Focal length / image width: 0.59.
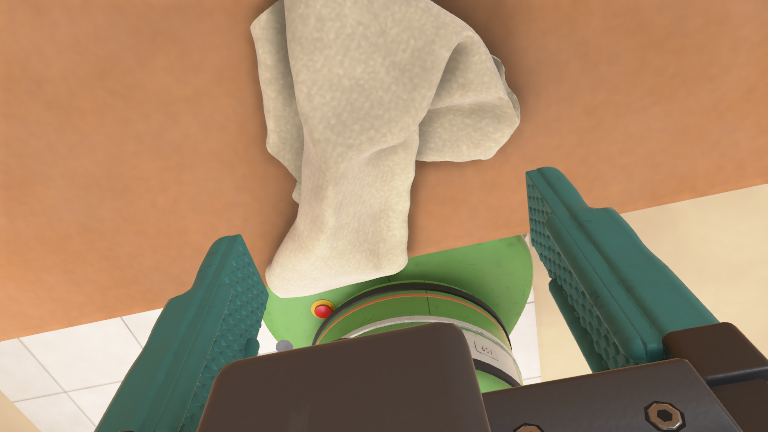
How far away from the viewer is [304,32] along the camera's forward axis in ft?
0.560

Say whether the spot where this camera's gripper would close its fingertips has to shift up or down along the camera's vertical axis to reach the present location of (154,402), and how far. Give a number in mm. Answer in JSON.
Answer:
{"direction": "down", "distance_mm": 33}

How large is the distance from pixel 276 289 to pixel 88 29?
151 millimetres

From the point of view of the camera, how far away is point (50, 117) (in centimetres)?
21.3

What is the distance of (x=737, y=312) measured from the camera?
4.194 feet

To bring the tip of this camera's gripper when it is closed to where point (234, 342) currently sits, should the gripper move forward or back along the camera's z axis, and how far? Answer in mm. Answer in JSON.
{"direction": "back", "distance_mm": 25}

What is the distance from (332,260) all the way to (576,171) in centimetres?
13.1

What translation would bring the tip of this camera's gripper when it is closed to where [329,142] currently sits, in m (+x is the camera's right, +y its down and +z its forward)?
(-0.022, -0.036, 0.020)

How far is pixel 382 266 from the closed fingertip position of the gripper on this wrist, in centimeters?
9.2

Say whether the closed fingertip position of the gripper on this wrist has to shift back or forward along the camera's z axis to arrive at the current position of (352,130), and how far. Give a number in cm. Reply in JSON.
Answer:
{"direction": "forward", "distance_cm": 2.0}

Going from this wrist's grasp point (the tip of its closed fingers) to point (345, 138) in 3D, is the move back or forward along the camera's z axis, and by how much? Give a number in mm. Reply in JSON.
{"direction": "forward", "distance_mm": 20}

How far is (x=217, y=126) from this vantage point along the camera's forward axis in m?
0.217

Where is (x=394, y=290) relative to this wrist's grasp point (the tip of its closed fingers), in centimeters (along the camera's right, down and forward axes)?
(1.7, 12.4, 65.4)

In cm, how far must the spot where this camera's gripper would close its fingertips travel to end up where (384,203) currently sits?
7.2

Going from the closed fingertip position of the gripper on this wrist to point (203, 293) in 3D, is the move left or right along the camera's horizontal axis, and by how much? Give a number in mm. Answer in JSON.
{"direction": "left", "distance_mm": 52}

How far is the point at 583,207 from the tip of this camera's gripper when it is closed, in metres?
0.063

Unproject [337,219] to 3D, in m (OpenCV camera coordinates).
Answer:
(-0.020, 0.002, 0.203)

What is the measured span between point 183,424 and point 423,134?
156mm

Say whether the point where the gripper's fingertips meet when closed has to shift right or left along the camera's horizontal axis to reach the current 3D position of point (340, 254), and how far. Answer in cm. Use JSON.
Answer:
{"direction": "left", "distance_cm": 2.3}

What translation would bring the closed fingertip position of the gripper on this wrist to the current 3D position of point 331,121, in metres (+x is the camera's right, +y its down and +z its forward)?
(-0.022, -0.043, 0.019)
